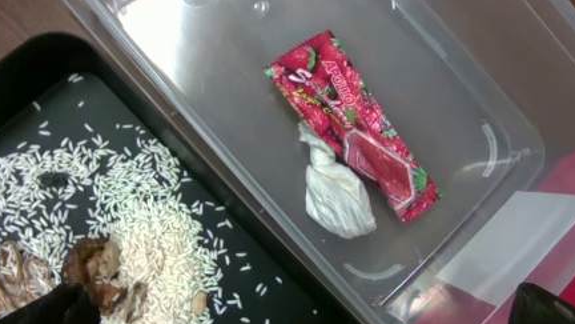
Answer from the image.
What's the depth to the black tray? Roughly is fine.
0.28 m.
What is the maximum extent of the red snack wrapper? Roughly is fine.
0.13 m.
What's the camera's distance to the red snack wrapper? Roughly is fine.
0.28 m.
